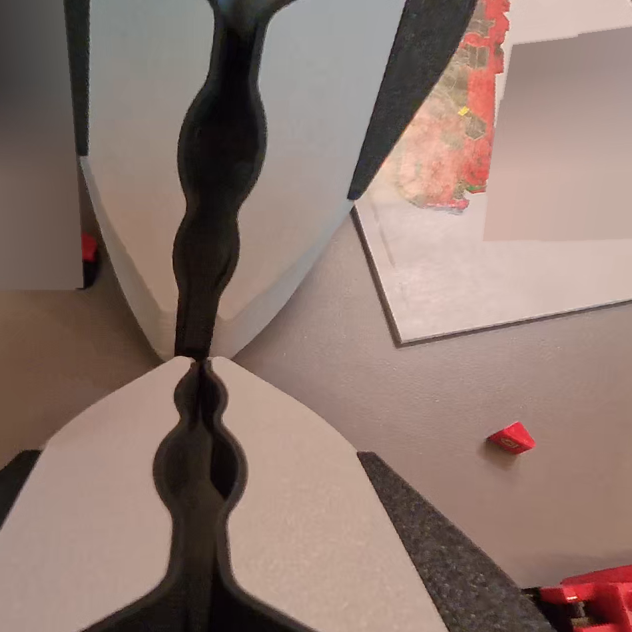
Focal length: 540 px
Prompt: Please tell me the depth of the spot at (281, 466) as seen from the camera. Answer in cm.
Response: 9.0 centimetres

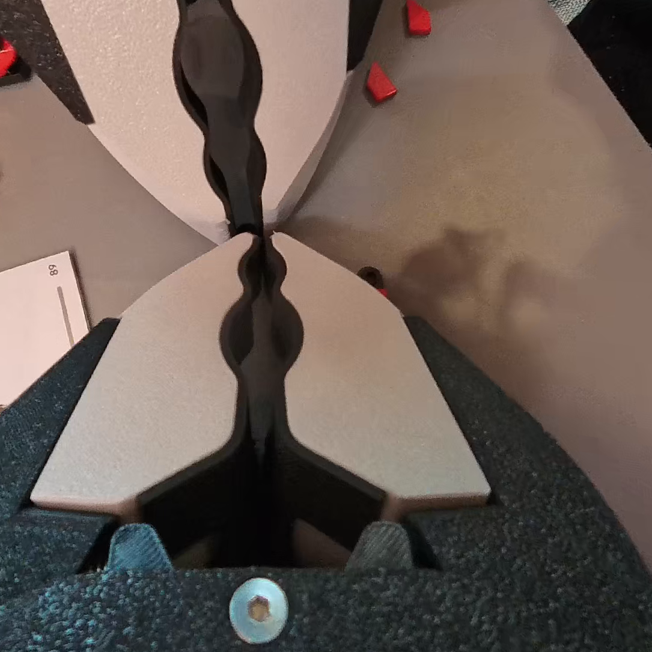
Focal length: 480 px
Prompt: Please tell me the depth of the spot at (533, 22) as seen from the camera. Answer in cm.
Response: 18.5 centimetres

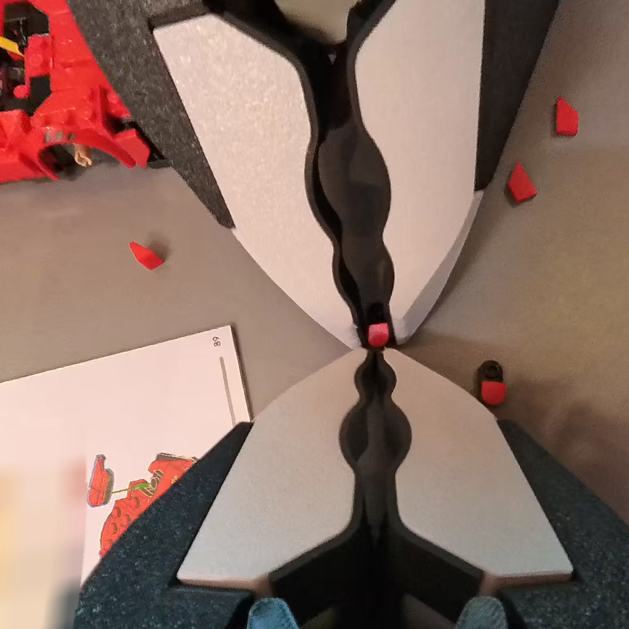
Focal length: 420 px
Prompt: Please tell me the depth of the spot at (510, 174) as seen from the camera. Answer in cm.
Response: 16.1 centimetres

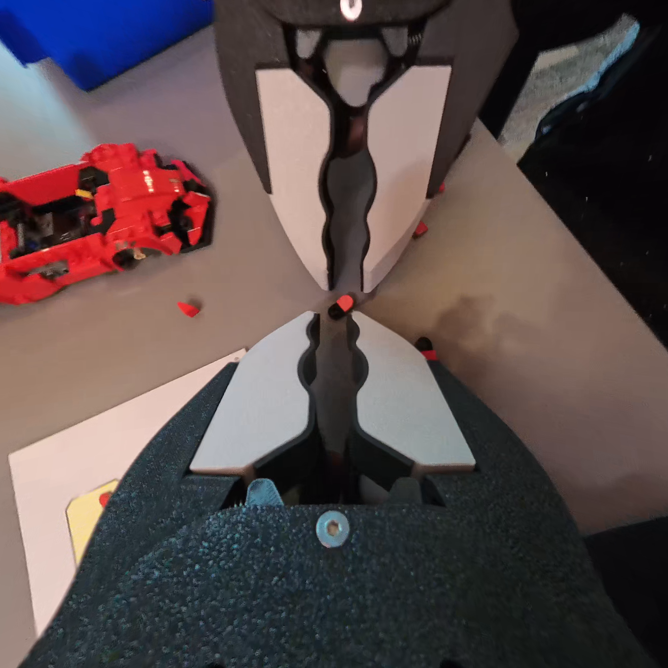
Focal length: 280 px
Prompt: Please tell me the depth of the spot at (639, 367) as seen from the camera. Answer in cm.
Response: 14.4 centimetres

